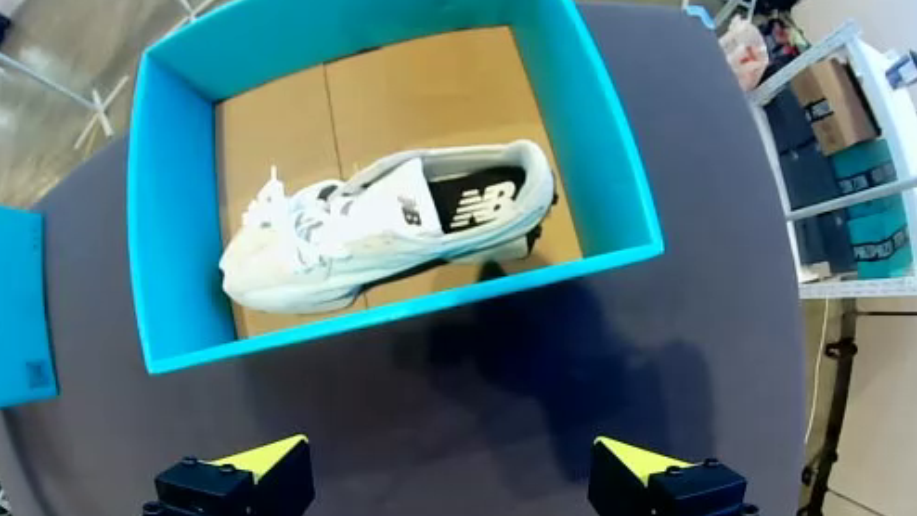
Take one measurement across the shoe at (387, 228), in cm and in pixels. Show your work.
True size ~ 8.5 cm
Endpoints: (376, 162), (396, 278)
Size in pixels = sqrt((396 - 376)**2 + (278 - 162)**2) = 118 px
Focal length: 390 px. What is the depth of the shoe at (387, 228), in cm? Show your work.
Distance from the camera = focal length * true size / size in pixels = 390 * 8.5 / 118 = 28.1 cm
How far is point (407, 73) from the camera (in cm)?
35.8
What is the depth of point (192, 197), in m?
0.31
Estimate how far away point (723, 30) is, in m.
0.96
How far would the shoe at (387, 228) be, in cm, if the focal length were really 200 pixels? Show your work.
Distance from the camera = focal length * true size / size in pixels = 200 * 8.5 / 118 = 14.4 cm
